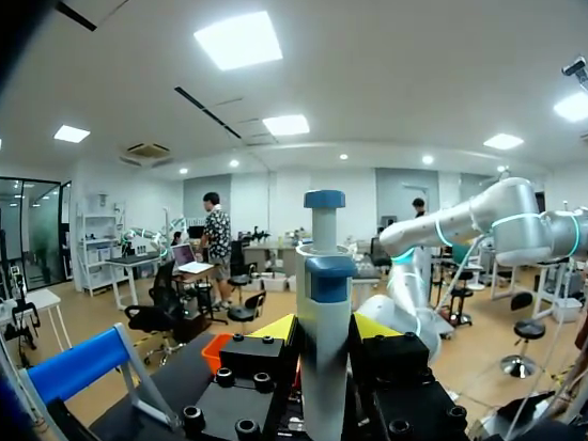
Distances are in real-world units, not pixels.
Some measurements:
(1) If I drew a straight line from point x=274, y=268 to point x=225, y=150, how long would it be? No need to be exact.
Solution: 2.4 m.
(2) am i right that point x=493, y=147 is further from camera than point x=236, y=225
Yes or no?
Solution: No.
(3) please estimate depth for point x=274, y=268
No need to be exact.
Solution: 4.1 m.
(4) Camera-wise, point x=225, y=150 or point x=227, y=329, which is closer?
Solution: Point x=227, y=329.
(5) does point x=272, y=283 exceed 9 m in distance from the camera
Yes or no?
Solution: No.
